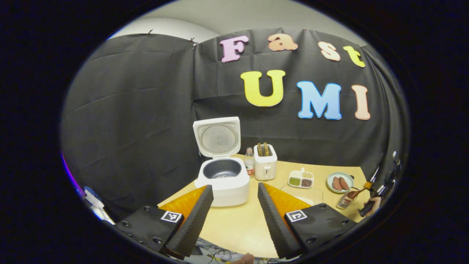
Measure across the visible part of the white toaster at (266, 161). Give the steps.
True size: about 12.9 cm
Opposite edges: (254, 163), (276, 161)
Size in pixels = sqrt((276 - 254)^2 + (163 - 161)^2) = 22 px
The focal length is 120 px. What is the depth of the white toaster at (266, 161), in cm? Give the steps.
Distance from the camera = focal length * true size / size in pixels = 120 * 12.9 / 22 = 70.4 cm
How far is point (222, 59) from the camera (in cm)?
92.4
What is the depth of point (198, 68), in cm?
106.2
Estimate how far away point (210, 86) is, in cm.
106.0
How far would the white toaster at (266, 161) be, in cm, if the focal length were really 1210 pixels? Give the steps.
Distance from the camera = focal length * true size / size in pixels = 1210 * 12.9 / 22 = 709.5 cm
